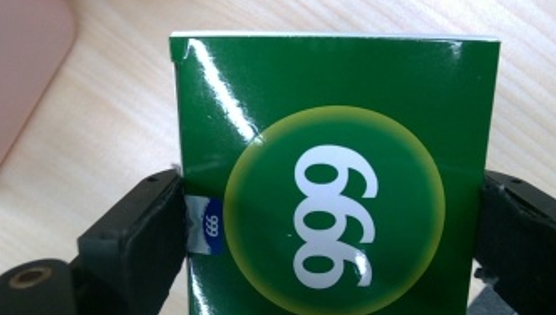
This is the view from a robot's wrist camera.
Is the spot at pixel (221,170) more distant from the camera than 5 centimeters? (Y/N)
Y.
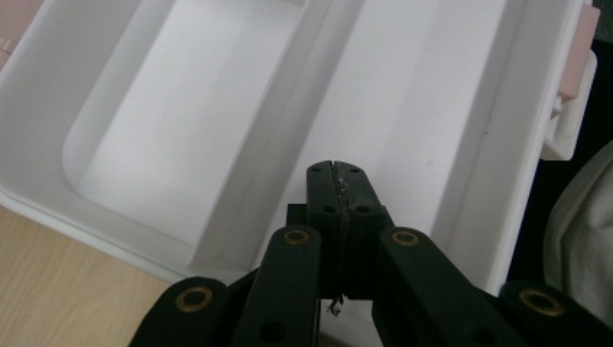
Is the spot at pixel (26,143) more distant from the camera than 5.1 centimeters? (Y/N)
Y.
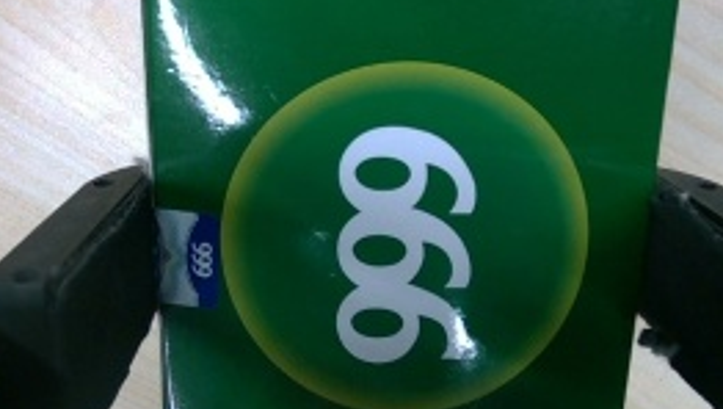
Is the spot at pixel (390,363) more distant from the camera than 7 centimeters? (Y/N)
Y.
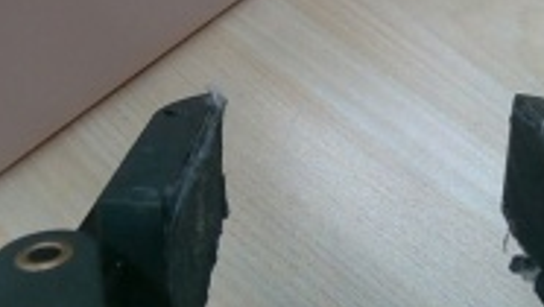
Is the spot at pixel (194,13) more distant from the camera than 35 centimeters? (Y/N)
N.
